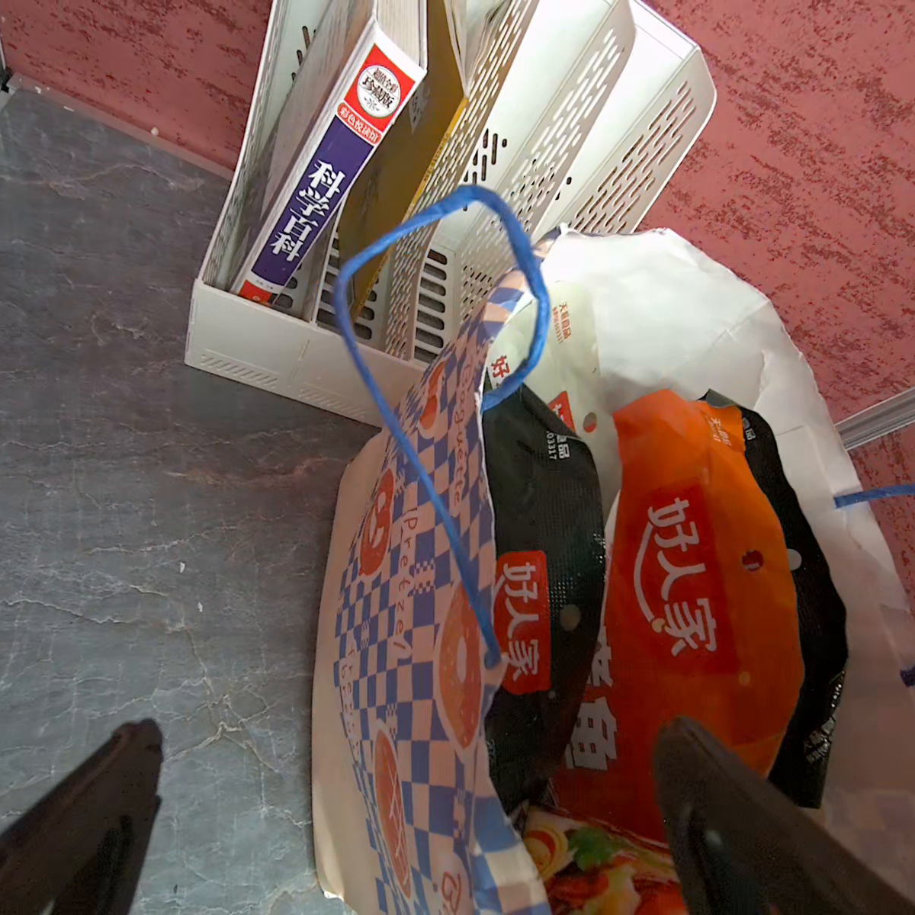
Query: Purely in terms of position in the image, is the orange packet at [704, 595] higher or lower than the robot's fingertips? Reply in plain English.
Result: In the image, the orange packet at [704, 595] appears higher than the robot's fingertips.
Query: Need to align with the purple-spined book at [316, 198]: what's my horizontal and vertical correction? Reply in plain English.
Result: 59 mm left and 76 mm up to line up with the purple-spined book at [316, 198].
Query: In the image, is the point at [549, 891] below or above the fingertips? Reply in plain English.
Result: In the image, the point at [549, 891] is below the fingertips.
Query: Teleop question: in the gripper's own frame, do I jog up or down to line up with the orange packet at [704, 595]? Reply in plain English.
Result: In the end effector's frame, the vertical direction toward the orange packet at [704, 595] is down.
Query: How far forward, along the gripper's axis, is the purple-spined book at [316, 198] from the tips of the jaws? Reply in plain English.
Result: 297 mm along the approach axis.
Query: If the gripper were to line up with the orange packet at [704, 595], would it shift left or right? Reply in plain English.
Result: Right, as far as I can tell.
